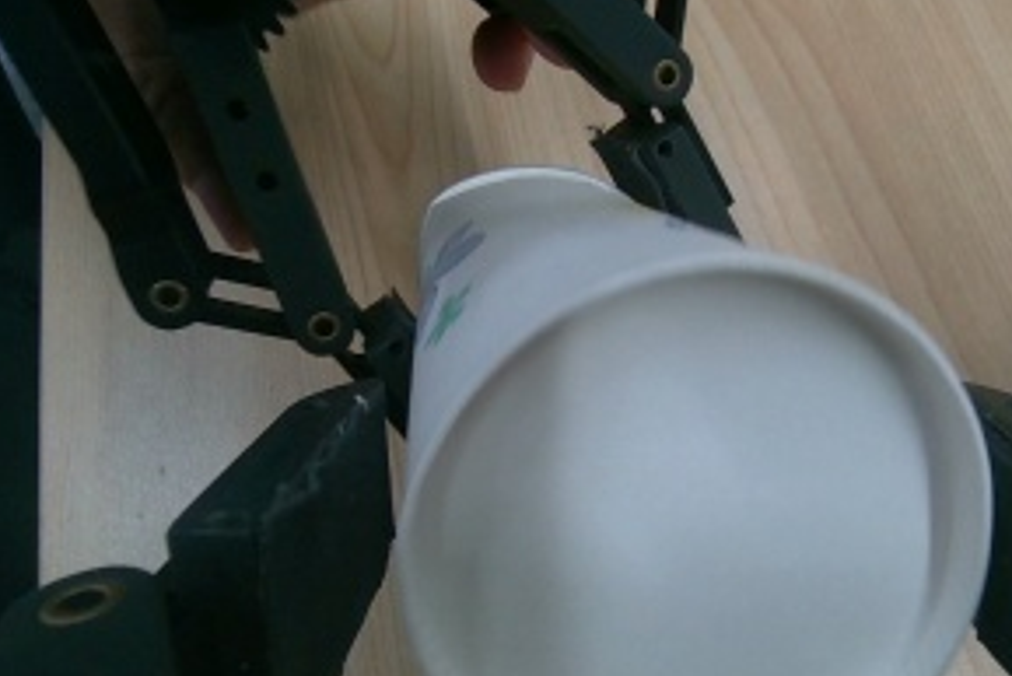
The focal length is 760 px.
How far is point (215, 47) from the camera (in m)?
0.103
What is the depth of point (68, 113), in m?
0.100
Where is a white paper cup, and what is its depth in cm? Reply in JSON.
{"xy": [695, 530], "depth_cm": 7.8}
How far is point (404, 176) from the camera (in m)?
0.215
